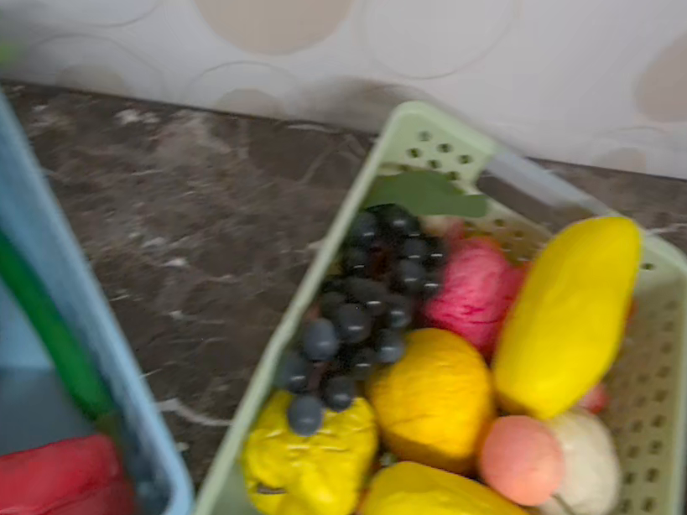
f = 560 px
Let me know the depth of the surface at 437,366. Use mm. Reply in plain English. Close to 290 mm.
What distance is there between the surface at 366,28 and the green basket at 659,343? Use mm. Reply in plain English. My estimate is 263 mm.
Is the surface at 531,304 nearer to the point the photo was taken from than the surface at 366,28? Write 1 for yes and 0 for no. 1
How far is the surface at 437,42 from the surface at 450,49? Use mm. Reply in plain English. I'd say 12 mm.
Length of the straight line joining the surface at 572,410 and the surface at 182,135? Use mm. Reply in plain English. Approximately 299 mm.
